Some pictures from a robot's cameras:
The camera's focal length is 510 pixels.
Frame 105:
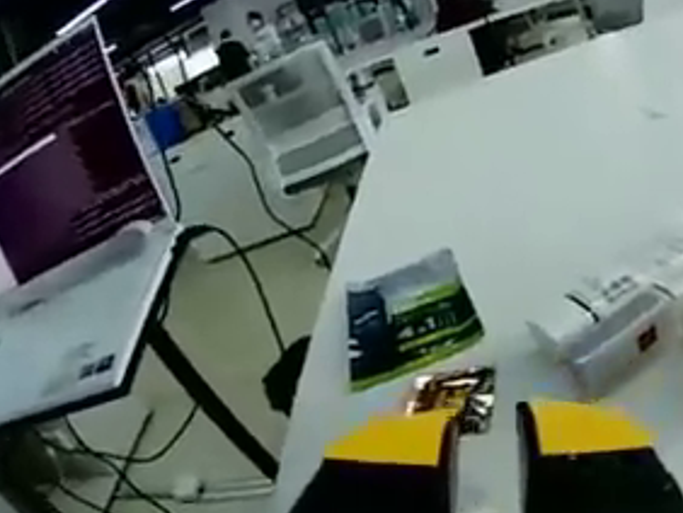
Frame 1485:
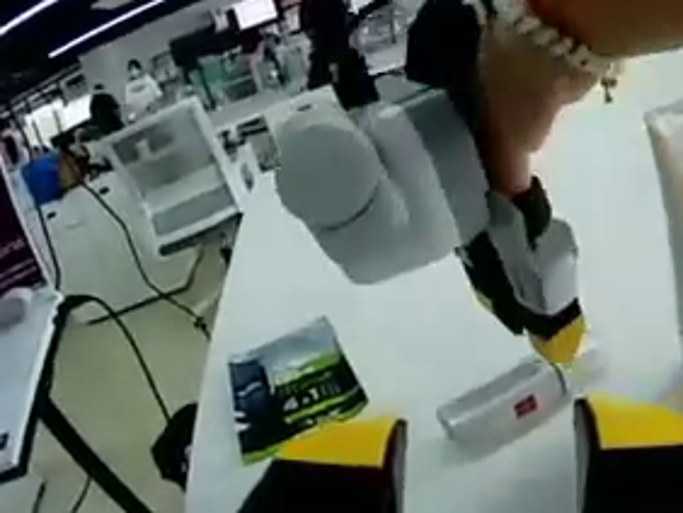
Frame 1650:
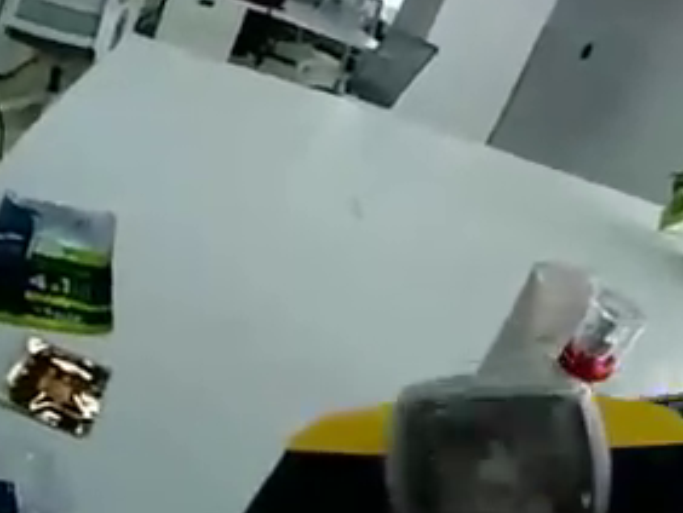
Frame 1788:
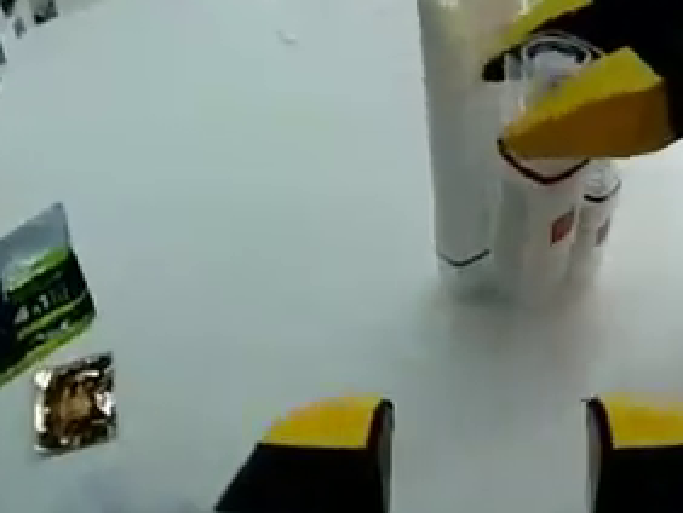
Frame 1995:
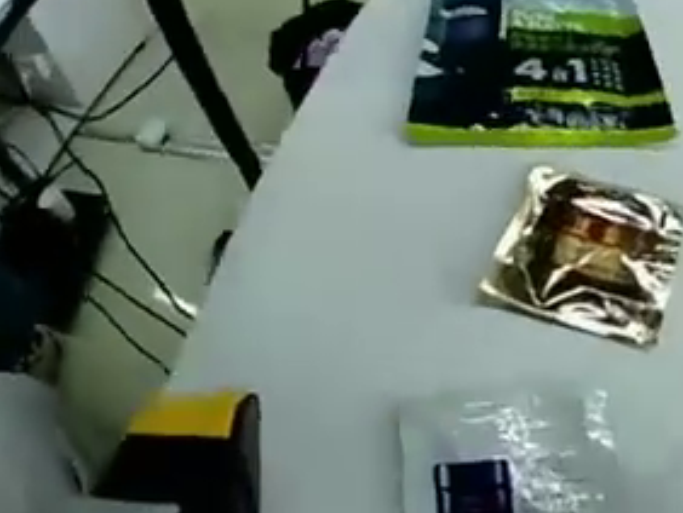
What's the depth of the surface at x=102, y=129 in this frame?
1.53 metres

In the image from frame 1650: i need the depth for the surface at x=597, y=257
0.86 metres

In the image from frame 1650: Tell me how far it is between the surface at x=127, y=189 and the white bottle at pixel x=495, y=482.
0.52 metres

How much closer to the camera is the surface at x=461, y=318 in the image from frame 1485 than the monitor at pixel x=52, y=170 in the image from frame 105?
0.07 metres

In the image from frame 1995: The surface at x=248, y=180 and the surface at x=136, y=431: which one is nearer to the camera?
the surface at x=136, y=431

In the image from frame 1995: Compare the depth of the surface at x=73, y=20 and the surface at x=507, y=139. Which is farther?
the surface at x=73, y=20

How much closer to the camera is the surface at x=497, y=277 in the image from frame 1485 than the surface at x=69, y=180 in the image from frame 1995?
1.16 metres

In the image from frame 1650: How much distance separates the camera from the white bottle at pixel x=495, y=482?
0.07 metres

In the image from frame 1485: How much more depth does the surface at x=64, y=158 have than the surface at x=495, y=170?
2.39 metres

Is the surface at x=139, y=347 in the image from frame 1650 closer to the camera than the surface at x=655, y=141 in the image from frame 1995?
nope

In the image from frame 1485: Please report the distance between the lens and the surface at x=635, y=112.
0.70 metres

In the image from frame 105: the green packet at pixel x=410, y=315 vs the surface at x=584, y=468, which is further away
the green packet at pixel x=410, y=315

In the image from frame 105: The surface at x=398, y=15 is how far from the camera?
3.16 metres

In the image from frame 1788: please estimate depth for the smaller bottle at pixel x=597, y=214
0.24 metres

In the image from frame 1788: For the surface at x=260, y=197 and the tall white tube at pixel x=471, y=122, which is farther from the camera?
the surface at x=260, y=197

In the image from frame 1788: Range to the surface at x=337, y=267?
0.33 metres

